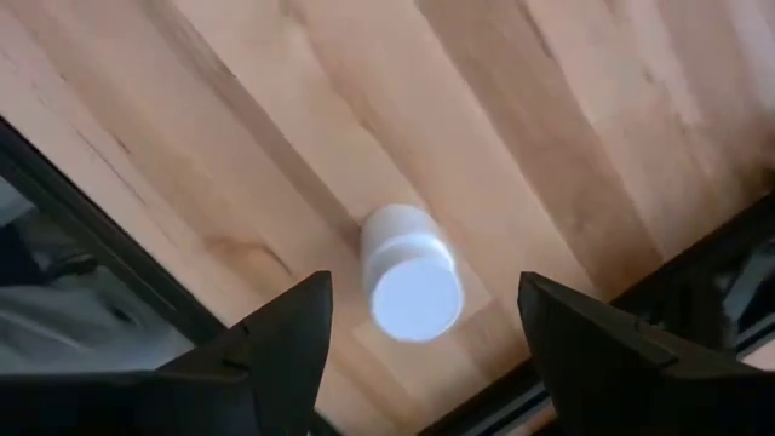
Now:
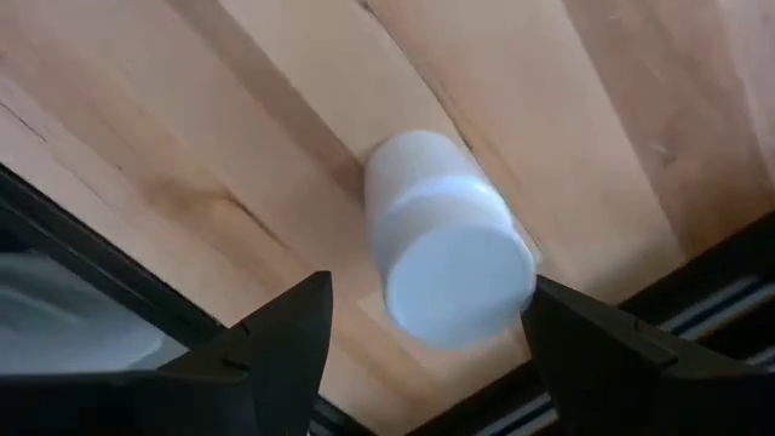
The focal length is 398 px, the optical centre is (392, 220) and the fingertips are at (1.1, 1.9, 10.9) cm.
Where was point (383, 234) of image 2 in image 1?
[372, 268]
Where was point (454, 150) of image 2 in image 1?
[423, 217]
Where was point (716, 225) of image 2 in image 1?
[621, 278]
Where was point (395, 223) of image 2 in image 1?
[380, 259]
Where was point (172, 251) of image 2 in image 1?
[217, 285]
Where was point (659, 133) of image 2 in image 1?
[570, 207]
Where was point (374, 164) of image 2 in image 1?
[368, 225]
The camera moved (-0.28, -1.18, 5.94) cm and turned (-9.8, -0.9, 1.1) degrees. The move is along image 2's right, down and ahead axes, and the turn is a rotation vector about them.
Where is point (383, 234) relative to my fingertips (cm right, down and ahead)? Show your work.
In image 1: (372, 268)
Lens distortion: small
Corrected for the turn = (372, 268) rotated by (9.8, 0.9, -1.1) degrees = (379, 200)
Parallax in y = 200 - 234 = -34 px
Pixels from centre = 200 - 220 = -20 px
Depth = (focal length * move down - pixels from centre * move ahead) / parallax = (398 * (-1.18) - (-20) * 5.94) / (-34) = (-469.64 - (-118.8)) / (-34) = -350.84 / (-34) = 10.3 cm
Right of the camera = (x - centre x) * depth / focal length = (383 - 392) * 10.3 / 398 = -0.2 cm
Down from the camera = (y - centre y) * depth / focal length = (234 - 220) * 10.3 / 398 = 0.4 cm
Offset = (right, down, depth) - fingertips = (-0.2, 0.4, 10.3) - (1.1, 1.9, 10.9) = (-1.3, -1.5, -0.6) cm
Is that point where the fingertips would close? maybe
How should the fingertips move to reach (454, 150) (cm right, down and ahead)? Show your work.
In image 1: (423, 217)
Lens distortion: small
Corrected for the turn = (423, 217) rotated by (9.8, 0.9, -1.1) degrees = (429, 147)
Parallax in x = 429 - 454 = -25 px
Pixels from centre = 429 - 392 = 37 px
Depth = (focal length * move right - pixels from centre * move ahead) / parallax = (398 * (-0.28) - 37 * 5.94) / (-25) = (-111.44 - 219.78) / (-25) = -331.22 / (-25) = 13.2 cm
Right of the camera = (x - centre x) * depth / focal length = (454 - 392) * 13.2 / 398 = 2.1 cm
Down from the camera = (y - centre y) * depth / focal length = (150 - 220) * 13.2 / 398 = -2.3 cm
Offset = (right, down, depth) - fingertips = (2.1, -2.3, 13.2) - (1.1, 1.9, 10.9) = (1.0, -4.2, 2.3) cm
Is that point where the fingertips would close? no
